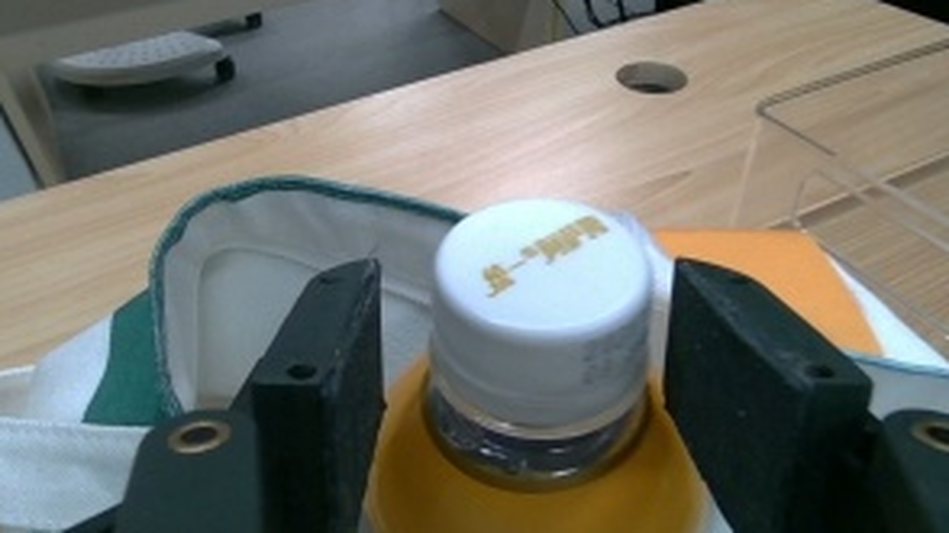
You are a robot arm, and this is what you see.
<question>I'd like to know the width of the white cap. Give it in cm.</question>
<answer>About 2.4 centimetres.</answer>
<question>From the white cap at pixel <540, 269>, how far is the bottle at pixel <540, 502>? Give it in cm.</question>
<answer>About 3.0 centimetres.</answer>
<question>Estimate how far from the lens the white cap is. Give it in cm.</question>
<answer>About 7.7 centimetres.</answer>
